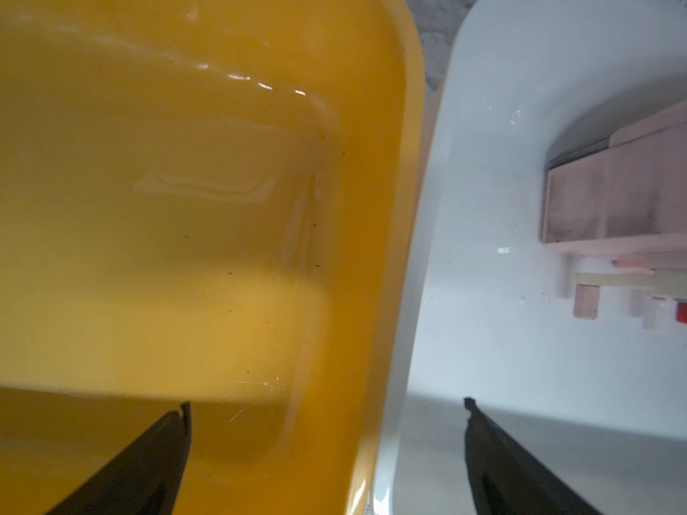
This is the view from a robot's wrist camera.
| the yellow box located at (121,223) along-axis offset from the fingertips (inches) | 3 |
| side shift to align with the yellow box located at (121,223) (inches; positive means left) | +4 |
